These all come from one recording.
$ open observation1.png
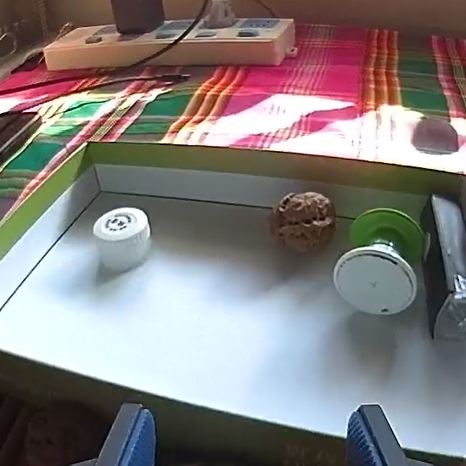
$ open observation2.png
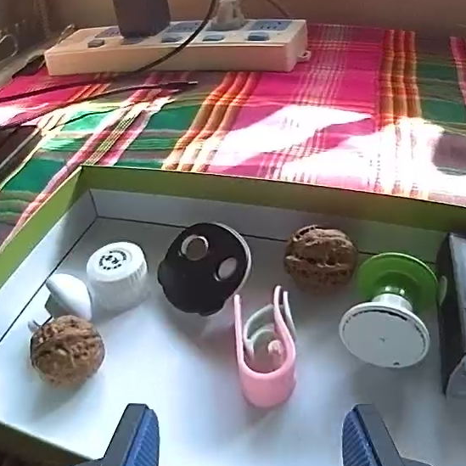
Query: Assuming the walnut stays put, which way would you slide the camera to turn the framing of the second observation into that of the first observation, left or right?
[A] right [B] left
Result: [B] left
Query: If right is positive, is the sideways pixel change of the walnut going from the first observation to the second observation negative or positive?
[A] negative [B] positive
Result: [A] negative
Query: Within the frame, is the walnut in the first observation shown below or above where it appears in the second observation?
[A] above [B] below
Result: [A] above
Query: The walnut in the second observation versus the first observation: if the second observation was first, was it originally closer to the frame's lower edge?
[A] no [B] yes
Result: [B] yes
